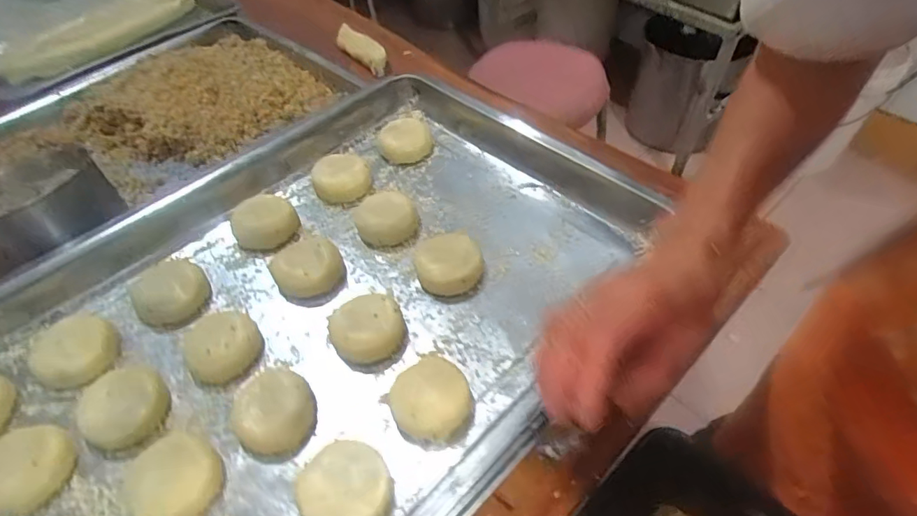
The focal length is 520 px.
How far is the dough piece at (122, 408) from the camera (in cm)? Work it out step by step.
Edges: (75, 408), (170, 408)
Actual size ≈ 7.2 cm
Size in pixels = 170 - 75 = 95 px
Distance = focal length × actual size / size in pixels = 520 × 7.2 / 95 = 39.4 cm
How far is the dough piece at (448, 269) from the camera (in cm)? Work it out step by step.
Edges: (413, 263), (484, 263)
Actual size ≈ 6.4 cm
Size in pixels = 484 - 413 = 71 px
Distance = focal length × actual size / size in pixels = 520 × 6.4 / 71 = 46.9 cm
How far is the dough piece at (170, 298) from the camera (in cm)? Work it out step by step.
Edges: (128, 293), (211, 293)
Actual size ≈ 7.4 cm
Size in pixels = 211 - 128 = 83 px
Distance = focal length × actual size / size in pixels = 520 × 7.4 / 83 = 46.4 cm
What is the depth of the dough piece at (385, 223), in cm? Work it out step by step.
Edges: (352, 219), (419, 219)
Actual size ≈ 6.5 cm
Size in pixels = 419 - 352 = 67 px
Distance = focal length × actual size / size in pixels = 520 × 6.5 / 67 = 50.4 cm
